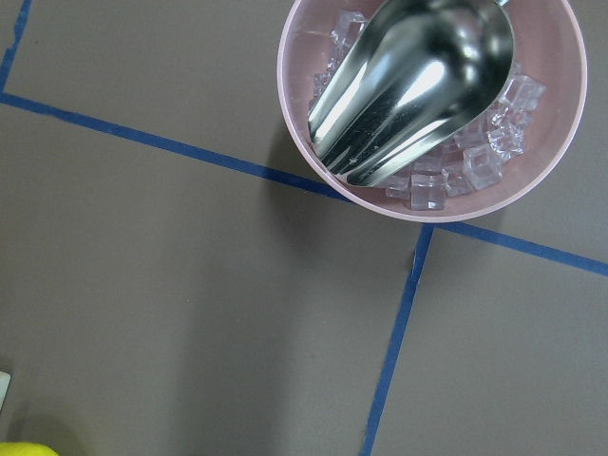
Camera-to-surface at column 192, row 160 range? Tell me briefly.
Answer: Depth: 39 cm.
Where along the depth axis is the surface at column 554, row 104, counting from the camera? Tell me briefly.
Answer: Depth: 31 cm.
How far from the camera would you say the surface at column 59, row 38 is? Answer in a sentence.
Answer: The depth is 40 cm.
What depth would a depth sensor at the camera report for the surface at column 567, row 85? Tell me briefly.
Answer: 30 cm.
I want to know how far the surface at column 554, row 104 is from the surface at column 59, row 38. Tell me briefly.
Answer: About 42 cm.
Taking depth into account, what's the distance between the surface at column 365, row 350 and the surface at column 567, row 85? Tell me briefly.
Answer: Looks like 25 cm.
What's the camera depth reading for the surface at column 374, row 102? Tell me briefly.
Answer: Somewhere near 31 cm.
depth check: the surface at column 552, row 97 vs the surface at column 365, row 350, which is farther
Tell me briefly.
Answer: The surface at column 365, row 350.
